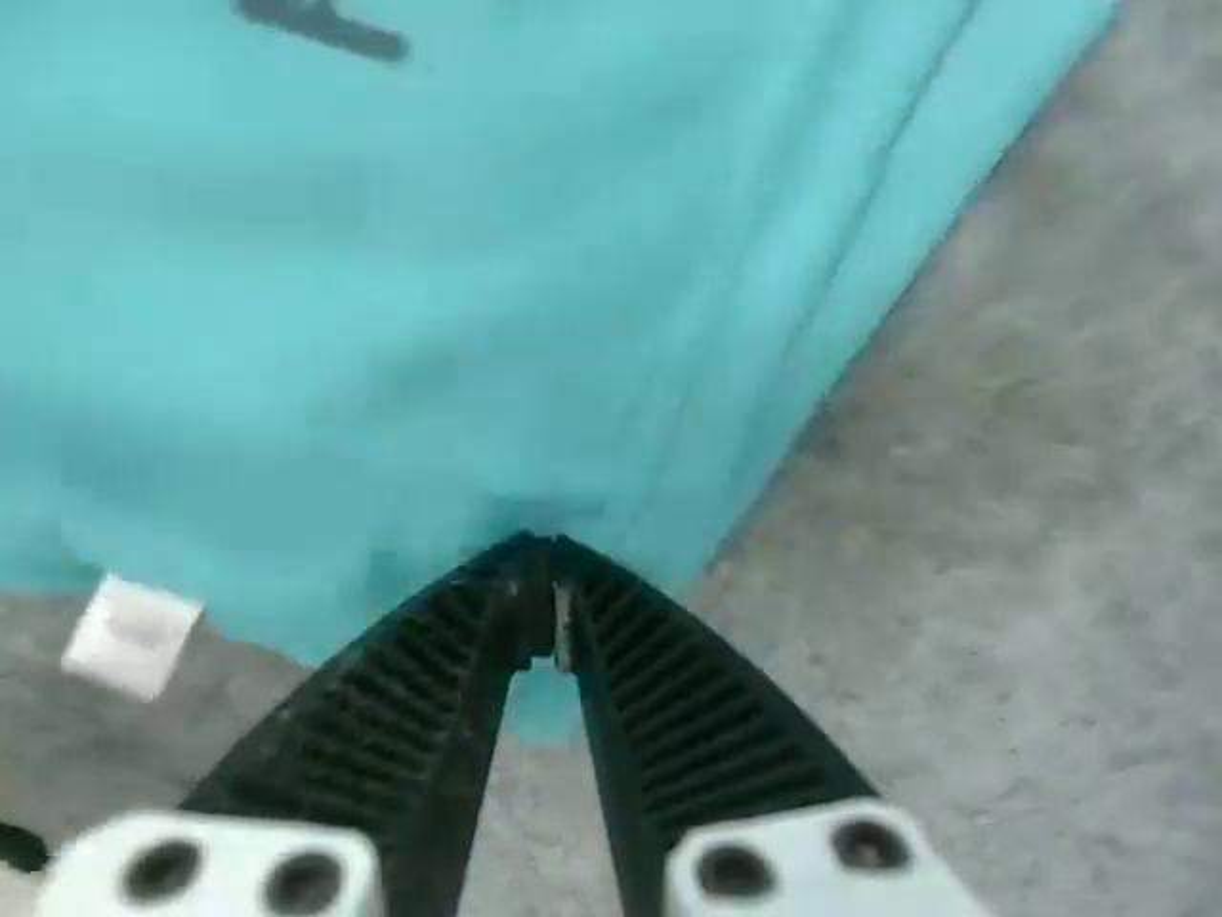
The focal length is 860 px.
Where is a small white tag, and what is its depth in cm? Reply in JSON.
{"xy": [130, 633], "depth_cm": 15.7}
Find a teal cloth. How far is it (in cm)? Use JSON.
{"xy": [478, 287], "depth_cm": 12.2}
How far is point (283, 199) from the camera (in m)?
0.118
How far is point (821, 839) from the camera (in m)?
0.075
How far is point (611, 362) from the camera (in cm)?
12.6
